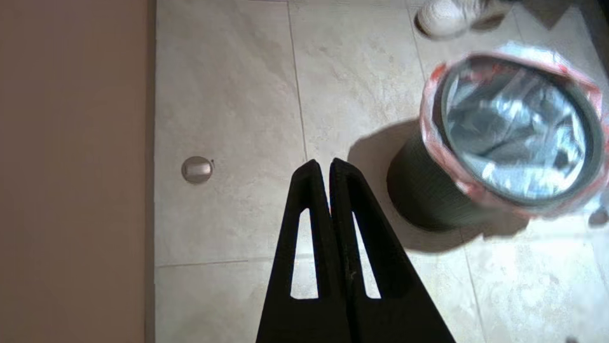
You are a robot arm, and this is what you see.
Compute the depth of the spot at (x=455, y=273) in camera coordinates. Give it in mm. 825 mm
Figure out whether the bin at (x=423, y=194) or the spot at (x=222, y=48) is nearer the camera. the bin at (x=423, y=194)
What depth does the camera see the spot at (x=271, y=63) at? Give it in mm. 936 mm
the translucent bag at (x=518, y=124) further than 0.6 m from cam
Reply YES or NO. YES
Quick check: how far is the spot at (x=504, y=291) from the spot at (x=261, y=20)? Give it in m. 0.787 m
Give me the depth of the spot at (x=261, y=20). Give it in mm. 979 mm
